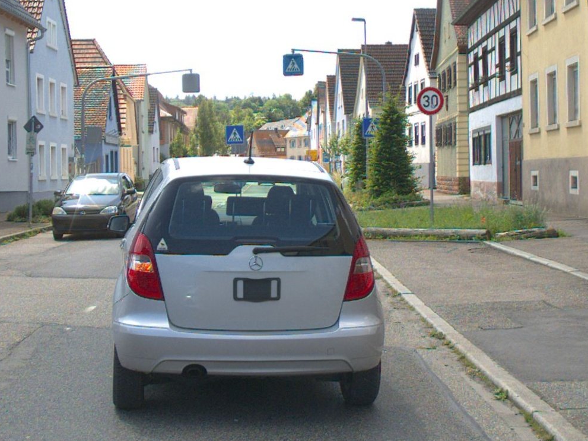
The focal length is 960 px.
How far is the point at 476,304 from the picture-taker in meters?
10.8

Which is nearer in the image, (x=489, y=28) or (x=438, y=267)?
(x=438, y=267)

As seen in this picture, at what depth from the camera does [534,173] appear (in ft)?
95.2

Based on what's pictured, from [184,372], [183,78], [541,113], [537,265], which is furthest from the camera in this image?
[183,78]

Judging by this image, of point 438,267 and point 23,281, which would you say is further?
point 438,267

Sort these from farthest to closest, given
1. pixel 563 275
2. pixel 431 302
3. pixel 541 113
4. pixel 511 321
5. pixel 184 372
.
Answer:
pixel 541 113 > pixel 563 275 > pixel 431 302 > pixel 511 321 > pixel 184 372

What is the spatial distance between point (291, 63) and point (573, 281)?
91.8ft

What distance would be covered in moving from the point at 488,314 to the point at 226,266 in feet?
16.2

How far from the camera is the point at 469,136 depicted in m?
40.3

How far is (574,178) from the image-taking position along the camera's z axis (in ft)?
82.0

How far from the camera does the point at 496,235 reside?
19.1 m

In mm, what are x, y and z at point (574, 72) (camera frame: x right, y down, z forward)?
(7308, -3691, 25022)

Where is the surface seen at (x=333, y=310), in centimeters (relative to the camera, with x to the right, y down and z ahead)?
(24, 52, 594)

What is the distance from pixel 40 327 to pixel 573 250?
9.38m

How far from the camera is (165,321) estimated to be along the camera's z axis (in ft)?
18.8

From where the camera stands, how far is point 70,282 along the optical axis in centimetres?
1286

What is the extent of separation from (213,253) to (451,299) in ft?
19.5

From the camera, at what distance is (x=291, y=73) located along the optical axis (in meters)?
39.3

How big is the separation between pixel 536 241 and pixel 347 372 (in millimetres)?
12310

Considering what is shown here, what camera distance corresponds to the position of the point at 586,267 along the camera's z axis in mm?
13358

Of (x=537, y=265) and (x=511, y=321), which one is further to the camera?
(x=537, y=265)

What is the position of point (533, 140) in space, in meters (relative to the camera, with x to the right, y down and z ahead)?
(7.23, -2.31, 29.03)

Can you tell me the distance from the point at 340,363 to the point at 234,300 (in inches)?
28.9
